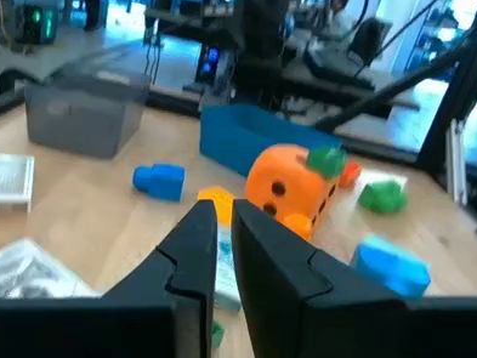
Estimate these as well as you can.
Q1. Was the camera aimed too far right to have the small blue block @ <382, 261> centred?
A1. no

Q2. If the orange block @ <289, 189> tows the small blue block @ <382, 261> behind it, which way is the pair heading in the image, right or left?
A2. left

